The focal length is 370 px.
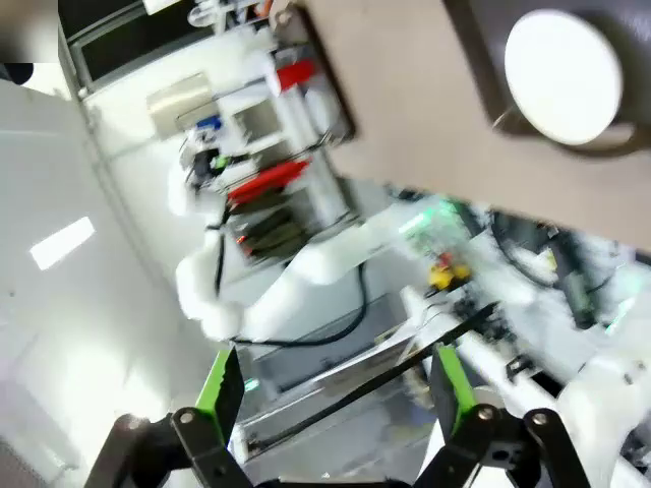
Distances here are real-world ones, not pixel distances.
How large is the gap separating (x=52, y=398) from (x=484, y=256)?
250.7 cm

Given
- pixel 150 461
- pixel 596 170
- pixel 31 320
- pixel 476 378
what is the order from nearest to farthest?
pixel 150 461 → pixel 596 170 → pixel 476 378 → pixel 31 320

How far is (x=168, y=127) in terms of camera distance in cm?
361.5

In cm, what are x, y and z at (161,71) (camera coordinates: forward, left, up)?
(338.8, 168.4, 196.4)

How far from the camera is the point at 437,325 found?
1.12m

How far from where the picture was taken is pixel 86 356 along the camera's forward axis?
7.656 ft

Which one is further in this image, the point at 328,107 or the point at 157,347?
the point at 157,347

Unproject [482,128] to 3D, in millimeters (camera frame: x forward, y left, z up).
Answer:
(451, -222, 172)

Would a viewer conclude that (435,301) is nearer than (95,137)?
Yes

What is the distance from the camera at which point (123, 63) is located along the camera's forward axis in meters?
3.20

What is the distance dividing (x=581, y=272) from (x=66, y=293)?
119.60 inches

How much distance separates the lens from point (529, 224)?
1.979 feet

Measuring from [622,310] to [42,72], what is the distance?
4.30 m

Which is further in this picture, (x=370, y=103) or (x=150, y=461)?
(x=370, y=103)

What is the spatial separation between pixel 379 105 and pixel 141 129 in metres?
3.67

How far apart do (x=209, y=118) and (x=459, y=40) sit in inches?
148.60

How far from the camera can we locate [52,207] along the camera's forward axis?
2531mm

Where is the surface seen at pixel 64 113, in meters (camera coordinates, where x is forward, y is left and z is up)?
(3.067, 2.686, 1.502)

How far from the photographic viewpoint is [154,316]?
11.278ft

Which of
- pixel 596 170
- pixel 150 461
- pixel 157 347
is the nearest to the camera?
pixel 150 461

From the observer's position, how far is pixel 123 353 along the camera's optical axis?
277.0cm

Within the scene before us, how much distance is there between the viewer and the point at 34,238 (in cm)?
221.6

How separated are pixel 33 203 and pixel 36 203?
0.04m
